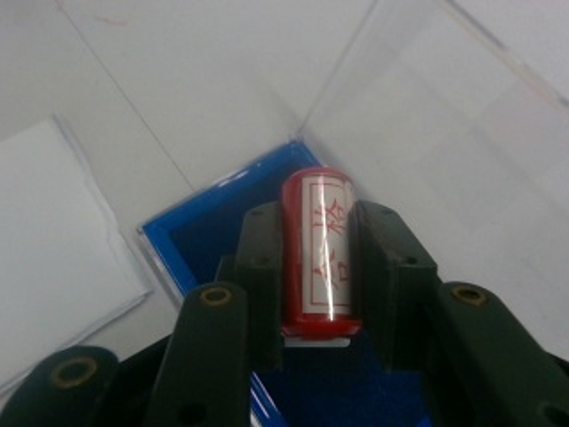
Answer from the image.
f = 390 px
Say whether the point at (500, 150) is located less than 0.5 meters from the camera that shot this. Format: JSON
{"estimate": true}
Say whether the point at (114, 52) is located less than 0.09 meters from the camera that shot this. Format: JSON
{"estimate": false}
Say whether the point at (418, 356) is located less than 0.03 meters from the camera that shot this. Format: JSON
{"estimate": false}
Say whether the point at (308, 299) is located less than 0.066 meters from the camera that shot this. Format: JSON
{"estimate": false}
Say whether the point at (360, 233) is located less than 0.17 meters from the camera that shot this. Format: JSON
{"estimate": true}
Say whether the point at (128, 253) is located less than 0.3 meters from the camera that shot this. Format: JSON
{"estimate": true}
